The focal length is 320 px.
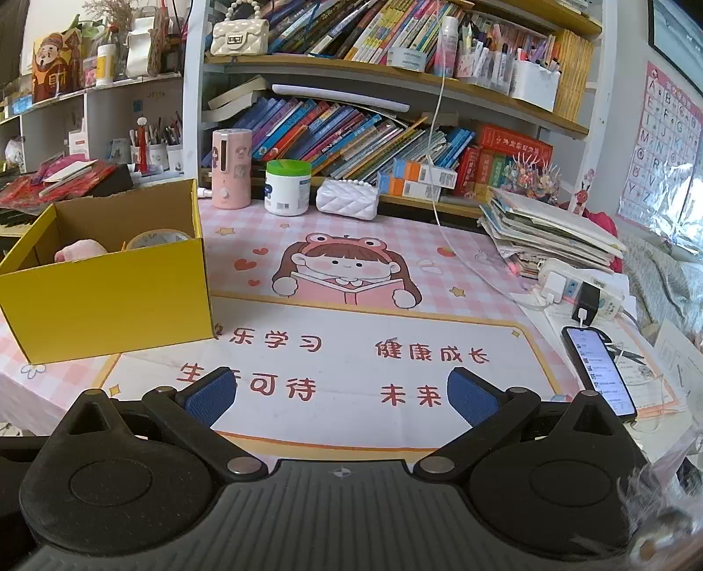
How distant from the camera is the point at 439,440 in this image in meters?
0.270

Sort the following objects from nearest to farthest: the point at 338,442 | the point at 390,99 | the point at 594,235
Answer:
the point at 338,442, the point at 594,235, the point at 390,99

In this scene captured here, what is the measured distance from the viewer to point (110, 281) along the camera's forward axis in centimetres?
25.4

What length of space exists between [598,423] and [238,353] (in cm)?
32.4

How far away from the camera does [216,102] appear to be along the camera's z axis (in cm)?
65.6

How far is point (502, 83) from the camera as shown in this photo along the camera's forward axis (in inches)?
21.41

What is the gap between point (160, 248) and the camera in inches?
10.35

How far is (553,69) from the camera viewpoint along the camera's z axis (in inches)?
19.57

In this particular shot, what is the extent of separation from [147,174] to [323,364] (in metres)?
0.836

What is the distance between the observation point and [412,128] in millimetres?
685

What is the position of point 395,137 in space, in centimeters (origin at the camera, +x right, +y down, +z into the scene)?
(13.4, -36.6, 71.4)

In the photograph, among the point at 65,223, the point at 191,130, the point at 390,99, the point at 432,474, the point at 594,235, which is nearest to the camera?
the point at 432,474

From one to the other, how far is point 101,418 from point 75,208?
1.547 ft

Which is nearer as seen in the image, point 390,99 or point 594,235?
point 594,235

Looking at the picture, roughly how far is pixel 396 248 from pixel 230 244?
0.295 meters

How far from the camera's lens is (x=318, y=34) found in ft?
1.915

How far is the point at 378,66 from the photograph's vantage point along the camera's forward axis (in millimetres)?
573

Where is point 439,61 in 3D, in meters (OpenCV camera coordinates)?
(0.225, -0.518, 0.582)

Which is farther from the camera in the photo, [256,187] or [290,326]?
[256,187]

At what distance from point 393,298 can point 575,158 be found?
0.693m

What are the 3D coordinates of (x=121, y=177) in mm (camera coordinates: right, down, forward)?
(-588, -307, 703)

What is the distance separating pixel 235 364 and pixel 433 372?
21.2cm
